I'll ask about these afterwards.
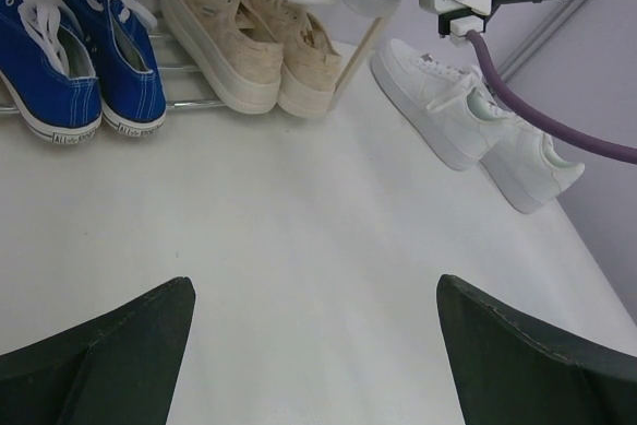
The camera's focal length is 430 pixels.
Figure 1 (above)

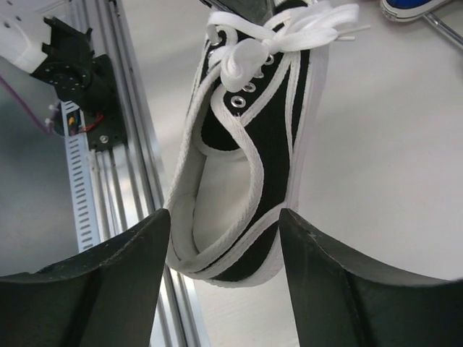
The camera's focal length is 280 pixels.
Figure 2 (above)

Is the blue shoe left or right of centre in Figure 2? right
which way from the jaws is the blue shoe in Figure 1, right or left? left
